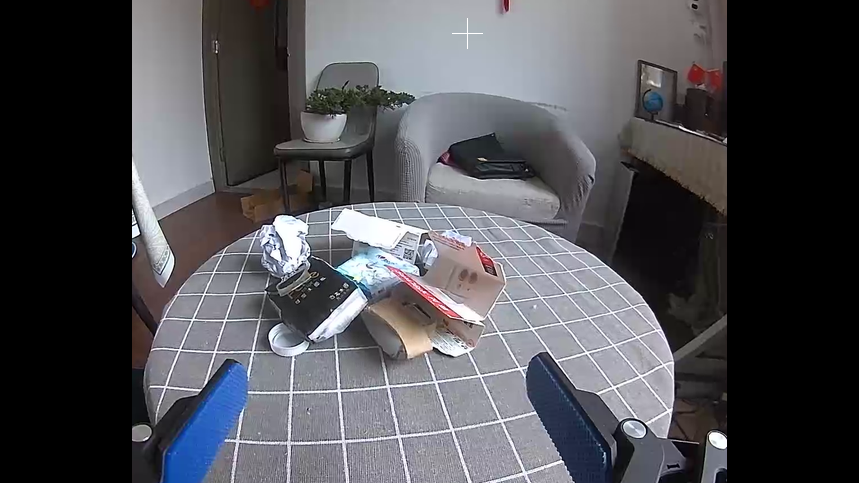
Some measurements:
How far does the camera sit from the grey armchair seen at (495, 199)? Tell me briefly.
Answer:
Around 1163mm.
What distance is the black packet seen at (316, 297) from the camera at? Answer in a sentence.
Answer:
I'd estimate 241mm.
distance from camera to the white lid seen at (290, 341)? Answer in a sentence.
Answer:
I'd estimate 240mm.
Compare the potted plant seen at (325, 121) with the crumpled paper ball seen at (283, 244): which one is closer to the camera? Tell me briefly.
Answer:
Closer: the crumpled paper ball
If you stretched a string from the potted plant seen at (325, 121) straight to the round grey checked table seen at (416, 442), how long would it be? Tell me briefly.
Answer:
Straight line: 1520mm.
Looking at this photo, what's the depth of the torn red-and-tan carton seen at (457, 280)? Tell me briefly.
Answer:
277mm, roughly.
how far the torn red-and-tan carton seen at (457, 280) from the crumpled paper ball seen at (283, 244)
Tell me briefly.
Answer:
Roughly 161mm.
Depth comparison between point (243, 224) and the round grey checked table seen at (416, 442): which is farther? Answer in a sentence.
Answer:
Point (243, 224), it's more distant.
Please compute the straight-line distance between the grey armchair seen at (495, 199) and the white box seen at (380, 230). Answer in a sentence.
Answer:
I get 893mm.
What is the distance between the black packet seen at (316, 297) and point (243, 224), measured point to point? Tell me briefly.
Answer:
About 1720mm.
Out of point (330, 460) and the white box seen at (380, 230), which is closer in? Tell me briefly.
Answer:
Going with point (330, 460).
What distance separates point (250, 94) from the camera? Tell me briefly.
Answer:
2296mm from the camera.
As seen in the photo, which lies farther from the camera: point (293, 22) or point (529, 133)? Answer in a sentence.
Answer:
Point (293, 22) is the farther one.
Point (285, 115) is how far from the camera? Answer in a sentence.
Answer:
It's about 2737mm away.
